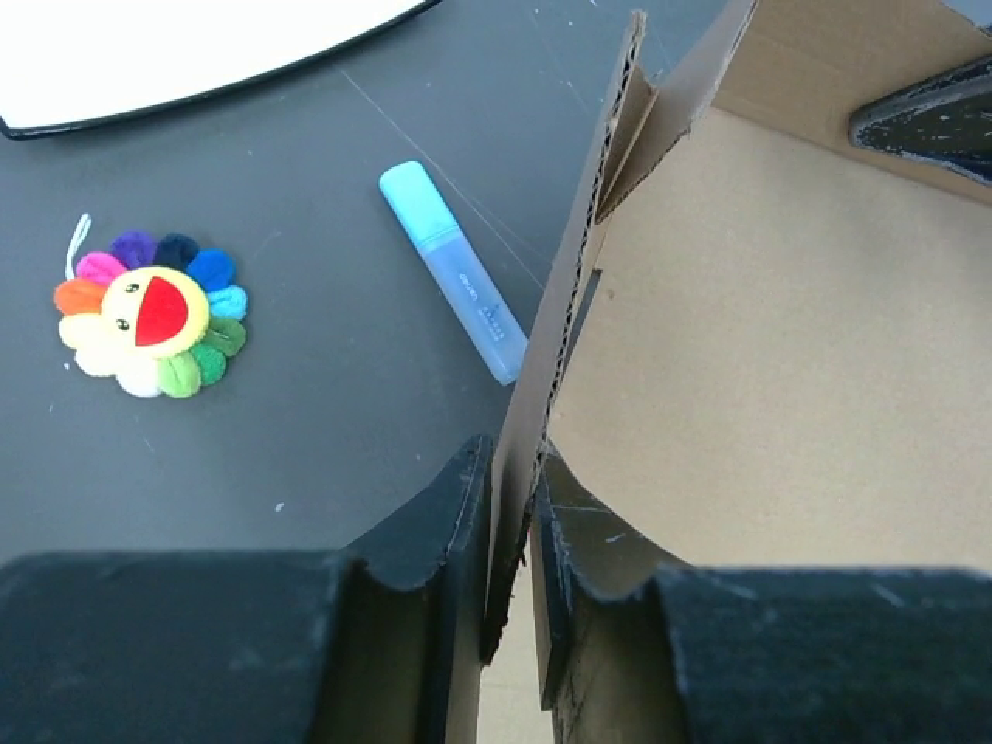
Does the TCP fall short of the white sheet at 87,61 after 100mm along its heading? Yes.
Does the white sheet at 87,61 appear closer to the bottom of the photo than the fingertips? No.
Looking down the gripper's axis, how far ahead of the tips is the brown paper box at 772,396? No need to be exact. Approx. 45mm.
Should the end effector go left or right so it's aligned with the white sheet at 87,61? Left.
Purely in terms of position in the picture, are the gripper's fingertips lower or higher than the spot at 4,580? Higher.
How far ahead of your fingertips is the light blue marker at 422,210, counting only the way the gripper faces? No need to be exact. Approx. 165mm.
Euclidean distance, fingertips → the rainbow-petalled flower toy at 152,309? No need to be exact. Approx. 182mm.
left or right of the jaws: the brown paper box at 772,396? Right.
